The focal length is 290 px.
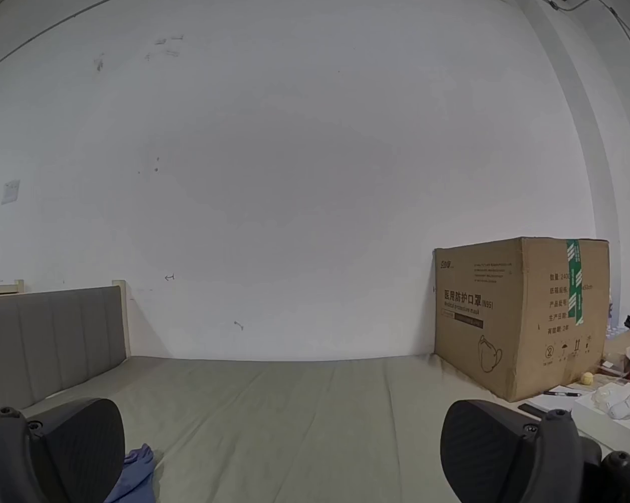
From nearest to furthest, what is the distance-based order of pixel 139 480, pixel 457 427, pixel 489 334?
pixel 457 427 < pixel 139 480 < pixel 489 334

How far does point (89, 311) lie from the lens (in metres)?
0.88

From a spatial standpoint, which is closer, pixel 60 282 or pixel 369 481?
pixel 369 481

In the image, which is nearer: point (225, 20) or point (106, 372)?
point (106, 372)

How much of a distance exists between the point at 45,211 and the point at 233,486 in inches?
70.99

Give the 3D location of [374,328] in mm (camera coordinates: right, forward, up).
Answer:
(276, 1257, -351)

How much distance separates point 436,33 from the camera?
1.38m

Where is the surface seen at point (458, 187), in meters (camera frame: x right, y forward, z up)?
(0.728, 1.318, 0.328)

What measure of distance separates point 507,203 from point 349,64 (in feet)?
3.69

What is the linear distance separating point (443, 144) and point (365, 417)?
130.2 centimetres

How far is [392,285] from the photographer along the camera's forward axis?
4.181ft

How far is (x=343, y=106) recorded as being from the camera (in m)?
1.32

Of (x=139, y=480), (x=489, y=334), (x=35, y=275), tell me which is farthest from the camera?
(x=35, y=275)

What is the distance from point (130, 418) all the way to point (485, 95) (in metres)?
2.22

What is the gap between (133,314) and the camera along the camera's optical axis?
1.19 m

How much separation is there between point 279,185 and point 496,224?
1.13m

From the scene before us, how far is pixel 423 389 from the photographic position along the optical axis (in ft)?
2.76

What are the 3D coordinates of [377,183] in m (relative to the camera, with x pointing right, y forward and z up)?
(0.298, 1.299, 0.318)

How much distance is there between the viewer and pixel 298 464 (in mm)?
479

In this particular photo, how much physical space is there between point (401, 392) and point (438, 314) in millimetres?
533

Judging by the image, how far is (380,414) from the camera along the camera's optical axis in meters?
0.69

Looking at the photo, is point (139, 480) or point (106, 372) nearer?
point (139, 480)

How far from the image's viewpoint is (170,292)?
121.2 cm
